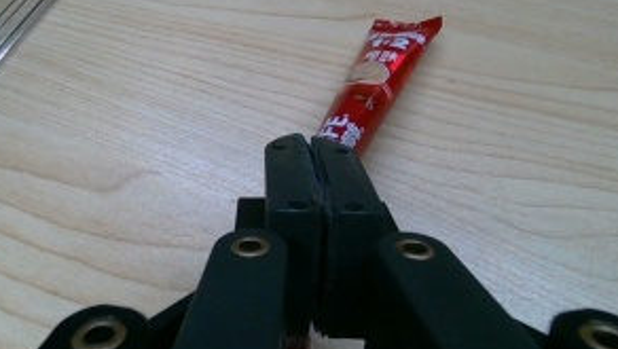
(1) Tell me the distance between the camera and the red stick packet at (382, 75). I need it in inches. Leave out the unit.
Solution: 6.0
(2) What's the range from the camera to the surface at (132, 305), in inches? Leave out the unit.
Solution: 5.0
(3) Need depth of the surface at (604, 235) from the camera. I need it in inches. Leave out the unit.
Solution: 5.7
